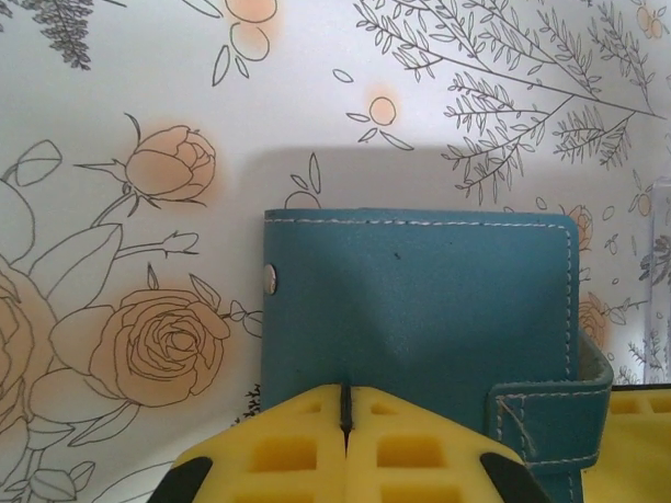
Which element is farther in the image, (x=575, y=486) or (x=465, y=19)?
(x=465, y=19)

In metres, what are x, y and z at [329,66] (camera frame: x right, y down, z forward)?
(-0.002, -0.048, 0.111)

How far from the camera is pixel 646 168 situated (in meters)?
0.178

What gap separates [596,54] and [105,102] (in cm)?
17.2

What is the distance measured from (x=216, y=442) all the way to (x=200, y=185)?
5.5 cm

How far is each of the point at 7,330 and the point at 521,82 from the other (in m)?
0.158

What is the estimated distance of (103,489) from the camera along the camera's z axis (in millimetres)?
88

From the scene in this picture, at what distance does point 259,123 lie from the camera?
103 millimetres

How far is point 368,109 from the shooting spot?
0.382 ft

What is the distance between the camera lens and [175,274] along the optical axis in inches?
3.72

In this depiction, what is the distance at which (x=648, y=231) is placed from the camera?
179mm

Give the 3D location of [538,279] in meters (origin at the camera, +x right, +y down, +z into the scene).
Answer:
(0.048, 0.007, 0.101)

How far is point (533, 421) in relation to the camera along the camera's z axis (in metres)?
0.098

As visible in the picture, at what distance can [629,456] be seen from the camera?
0.390ft

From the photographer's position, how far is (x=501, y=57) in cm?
13.9

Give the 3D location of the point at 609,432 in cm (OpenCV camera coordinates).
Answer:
(7.9, 5.2, 12.1)

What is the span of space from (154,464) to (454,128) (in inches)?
4.70

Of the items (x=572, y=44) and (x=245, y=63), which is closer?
(x=245, y=63)

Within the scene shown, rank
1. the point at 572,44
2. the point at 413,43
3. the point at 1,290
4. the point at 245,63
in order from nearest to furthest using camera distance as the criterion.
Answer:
the point at 1,290
the point at 245,63
the point at 413,43
the point at 572,44

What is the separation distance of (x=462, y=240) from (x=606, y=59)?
0.128m

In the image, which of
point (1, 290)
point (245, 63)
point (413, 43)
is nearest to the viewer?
point (1, 290)

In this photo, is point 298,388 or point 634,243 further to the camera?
point 634,243

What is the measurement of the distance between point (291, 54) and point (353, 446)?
0.090m
